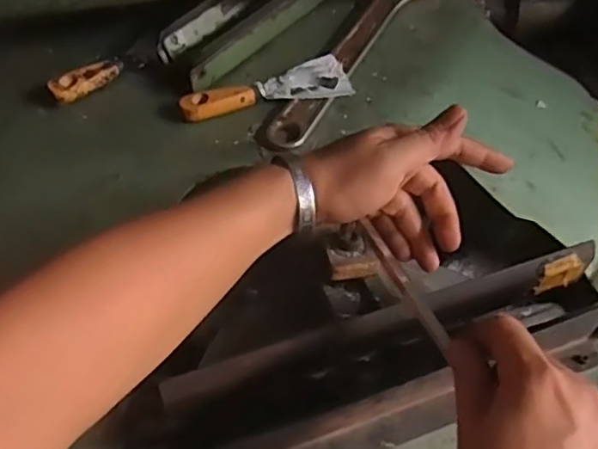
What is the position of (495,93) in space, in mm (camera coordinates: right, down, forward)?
(197, -132, 633)

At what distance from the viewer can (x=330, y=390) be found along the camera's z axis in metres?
0.491

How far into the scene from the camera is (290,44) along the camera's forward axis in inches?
25.85

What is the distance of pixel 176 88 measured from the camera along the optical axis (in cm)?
57.8

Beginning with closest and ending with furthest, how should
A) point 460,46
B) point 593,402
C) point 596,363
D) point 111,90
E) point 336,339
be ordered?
point 593,402 < point 336,339 < point 596,363 < point 111,90 < point 460,46

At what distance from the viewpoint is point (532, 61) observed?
668mm

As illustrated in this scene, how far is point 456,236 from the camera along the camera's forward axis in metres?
0.437

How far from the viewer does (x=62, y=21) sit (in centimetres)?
56.6

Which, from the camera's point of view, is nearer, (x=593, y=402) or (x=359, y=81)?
(x=593, y=402)

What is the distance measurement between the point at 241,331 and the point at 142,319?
0.266 meters

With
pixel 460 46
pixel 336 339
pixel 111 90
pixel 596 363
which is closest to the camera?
pixel 336 339

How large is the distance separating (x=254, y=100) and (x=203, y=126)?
0.180ft

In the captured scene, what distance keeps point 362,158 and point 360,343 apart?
16.0 centimetres

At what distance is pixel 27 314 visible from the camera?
10.94 inches

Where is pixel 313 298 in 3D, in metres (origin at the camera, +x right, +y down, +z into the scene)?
(0.013, 0.069, 0.582)

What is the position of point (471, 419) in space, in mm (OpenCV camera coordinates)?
(94, 106, 342)

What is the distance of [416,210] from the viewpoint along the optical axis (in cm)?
45.1

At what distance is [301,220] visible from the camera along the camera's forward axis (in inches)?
15.49

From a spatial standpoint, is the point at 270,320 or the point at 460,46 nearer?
the point at 270,320

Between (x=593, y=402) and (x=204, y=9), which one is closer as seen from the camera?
(x=593, y=402)

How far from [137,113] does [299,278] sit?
0.216 meters

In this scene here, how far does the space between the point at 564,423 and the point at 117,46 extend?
0.511 m

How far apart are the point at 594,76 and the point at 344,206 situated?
20.11 inches
